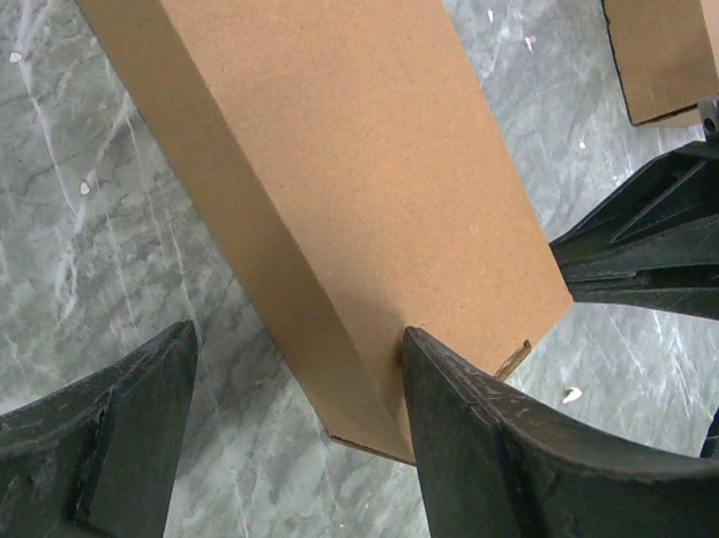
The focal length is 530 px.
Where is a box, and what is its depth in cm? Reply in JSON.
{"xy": [298, 78], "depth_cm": 14.1}
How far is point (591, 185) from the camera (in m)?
0.31
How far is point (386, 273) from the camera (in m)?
0.15
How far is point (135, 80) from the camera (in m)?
0.16
